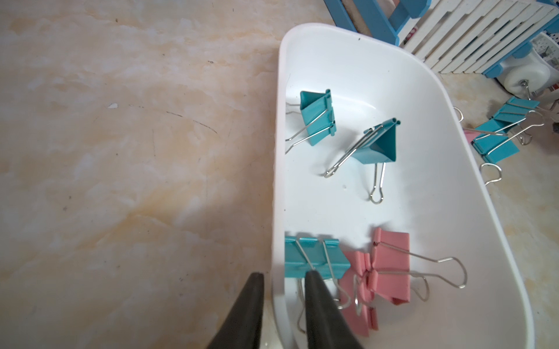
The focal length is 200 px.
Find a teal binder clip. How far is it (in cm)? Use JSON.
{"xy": [317, 110], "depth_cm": 16.6}
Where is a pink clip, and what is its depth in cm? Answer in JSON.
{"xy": [391, 285], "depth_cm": 14.6}
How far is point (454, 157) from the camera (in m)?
0.168
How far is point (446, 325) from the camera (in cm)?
14.5
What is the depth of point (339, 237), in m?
0.170
